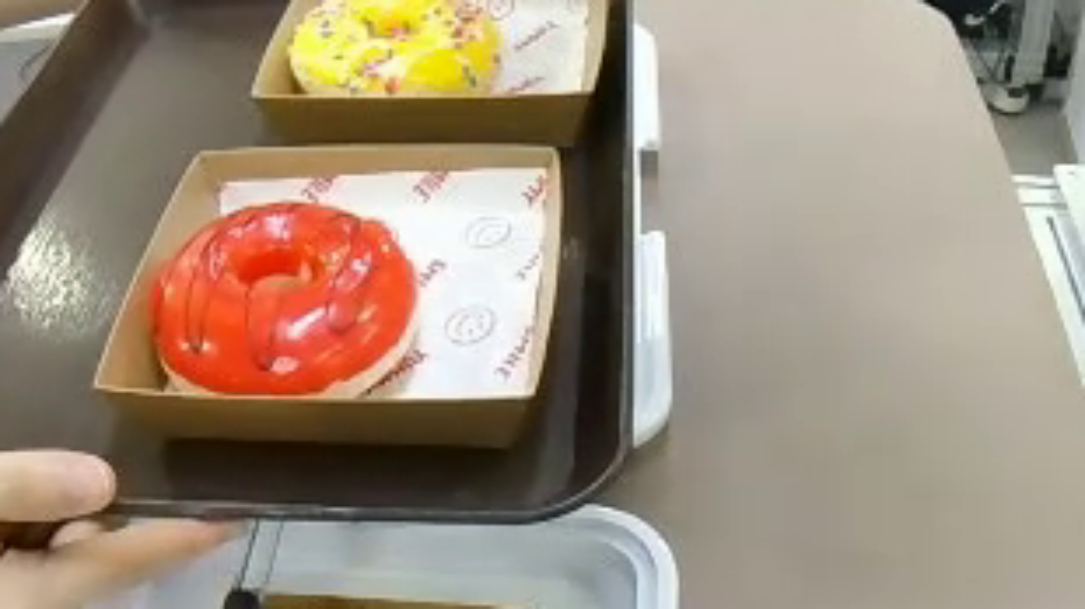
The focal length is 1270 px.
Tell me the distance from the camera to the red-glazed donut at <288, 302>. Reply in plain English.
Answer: It's roughly 41.2 cm from the lens.
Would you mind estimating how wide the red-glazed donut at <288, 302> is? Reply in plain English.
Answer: 8.9 cm or so.
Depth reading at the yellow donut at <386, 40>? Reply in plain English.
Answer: Maybe 52.4 cm.
